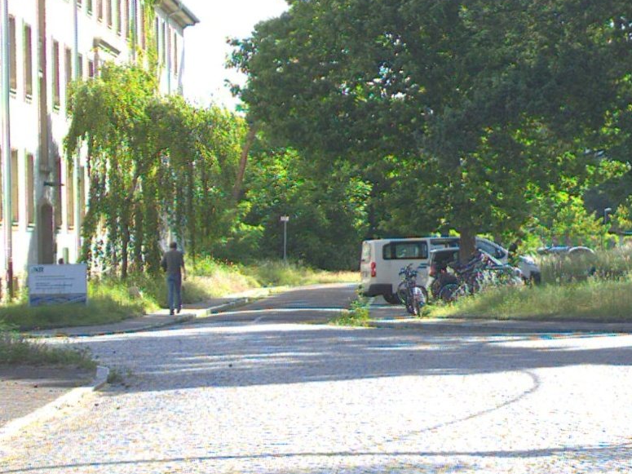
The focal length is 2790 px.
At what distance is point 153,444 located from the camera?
2183 centimetres

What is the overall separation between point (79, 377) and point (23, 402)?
13.9ft

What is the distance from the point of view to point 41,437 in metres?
24.4

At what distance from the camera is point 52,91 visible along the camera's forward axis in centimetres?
7608

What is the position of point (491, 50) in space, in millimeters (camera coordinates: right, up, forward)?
(4289, 4551, 68465)

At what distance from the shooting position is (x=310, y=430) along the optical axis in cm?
2306

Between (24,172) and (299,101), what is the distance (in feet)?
23.7

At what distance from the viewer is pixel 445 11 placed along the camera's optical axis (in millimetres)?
68003

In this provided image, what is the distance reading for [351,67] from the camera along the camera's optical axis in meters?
71.3

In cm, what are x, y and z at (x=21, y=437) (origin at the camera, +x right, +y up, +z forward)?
(-252, -170, 2397)

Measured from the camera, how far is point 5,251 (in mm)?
67913

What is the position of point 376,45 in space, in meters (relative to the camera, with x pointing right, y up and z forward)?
(1.47, 4.63, 68.19)

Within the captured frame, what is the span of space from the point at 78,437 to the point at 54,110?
176 feet

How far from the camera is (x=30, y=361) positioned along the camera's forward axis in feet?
112

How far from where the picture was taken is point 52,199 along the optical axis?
75839mm

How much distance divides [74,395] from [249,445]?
27.5 feet
